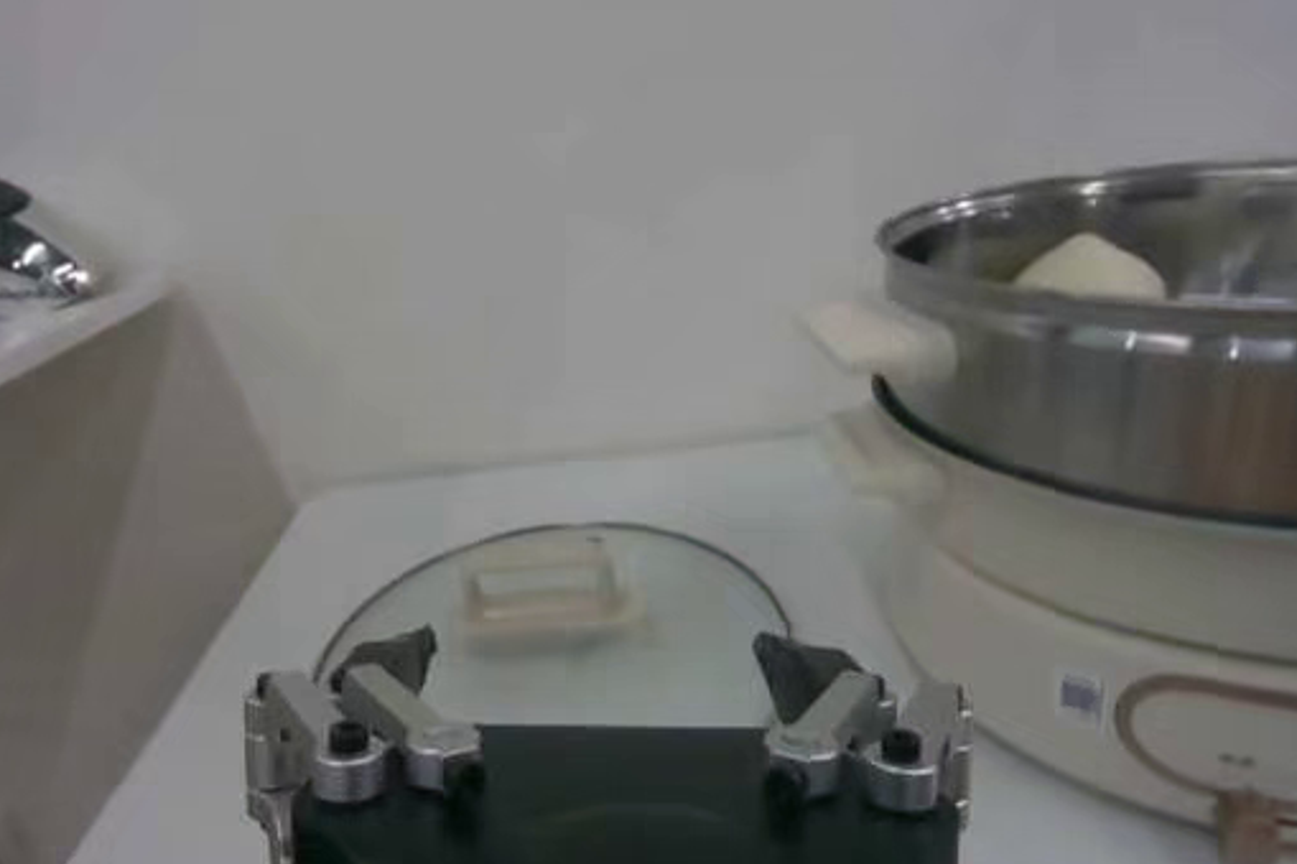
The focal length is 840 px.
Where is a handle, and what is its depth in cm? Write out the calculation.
Position in the image: (885, 342)
Endpoints: (805, 324), (954, 359)
Size in the image = √((954 − 805)² + (359 − 324)²) = 153 px
Actual size ≈ 6.7 cm
Depth = focal length × actual size ÷ size in the image = 840 × 6.7 ÷ 153 = 36.8 cm
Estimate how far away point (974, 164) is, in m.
0.623
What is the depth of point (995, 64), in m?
0.594
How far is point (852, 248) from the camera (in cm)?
65.2
